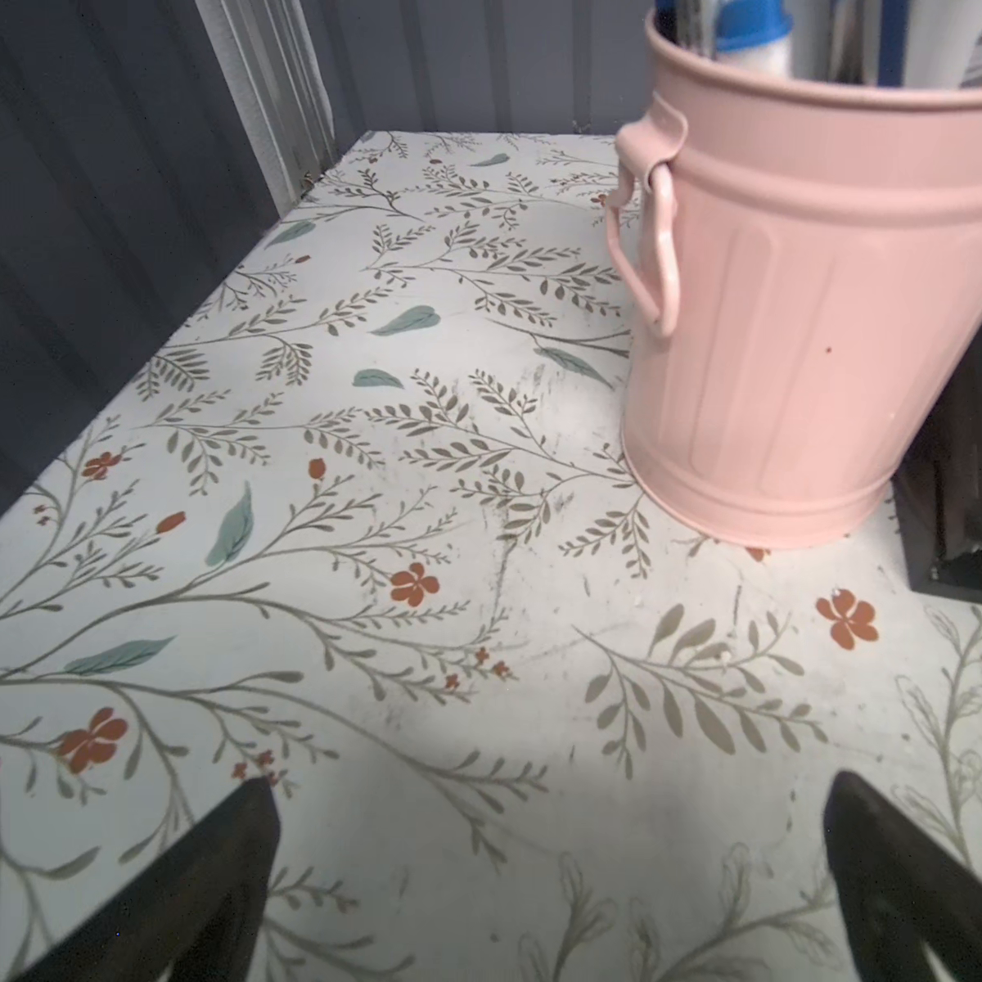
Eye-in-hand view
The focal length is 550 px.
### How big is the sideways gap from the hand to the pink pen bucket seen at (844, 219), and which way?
Right: 5 centimeters.

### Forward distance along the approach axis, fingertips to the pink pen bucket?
~5 centimeters.

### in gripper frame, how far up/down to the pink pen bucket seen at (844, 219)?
Up: 8 centimeters.

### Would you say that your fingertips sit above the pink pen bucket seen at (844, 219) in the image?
No.

